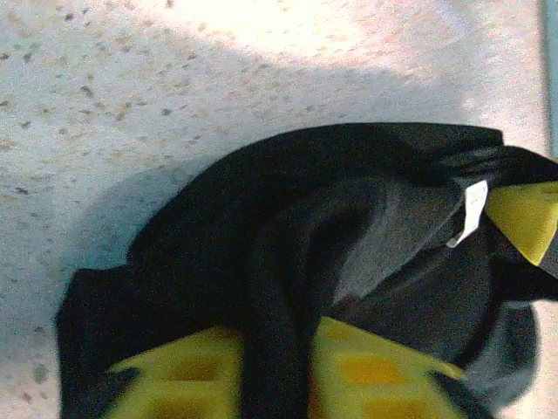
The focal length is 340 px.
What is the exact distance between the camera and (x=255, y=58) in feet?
0.48

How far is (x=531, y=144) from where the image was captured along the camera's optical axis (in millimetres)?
404

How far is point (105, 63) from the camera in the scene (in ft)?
0.36

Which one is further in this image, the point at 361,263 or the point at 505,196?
the point at 505,196

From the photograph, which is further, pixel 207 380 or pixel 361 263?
pixel 361 263

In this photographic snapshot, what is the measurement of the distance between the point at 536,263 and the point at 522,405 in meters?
0.33

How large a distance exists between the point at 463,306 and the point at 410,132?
0.330 feet

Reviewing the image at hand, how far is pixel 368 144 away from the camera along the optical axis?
0.462 feet

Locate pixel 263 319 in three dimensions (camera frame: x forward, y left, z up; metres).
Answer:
(0.073, 0.003, -0.024)

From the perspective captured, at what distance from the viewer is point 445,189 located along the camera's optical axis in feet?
0.44

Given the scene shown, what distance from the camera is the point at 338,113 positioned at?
183mm

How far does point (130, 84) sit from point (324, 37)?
10.7 centimetres

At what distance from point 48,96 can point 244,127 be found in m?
0.07

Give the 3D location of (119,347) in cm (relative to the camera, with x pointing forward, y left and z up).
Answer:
(9.6, 4.5, -4.0)

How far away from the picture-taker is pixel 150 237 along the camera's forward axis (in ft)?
0.37

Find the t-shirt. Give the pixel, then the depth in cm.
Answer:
(262, 201), 11.0 cm

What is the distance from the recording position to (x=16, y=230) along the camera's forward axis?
9.5 centimetres

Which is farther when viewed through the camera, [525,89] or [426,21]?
[525,89]
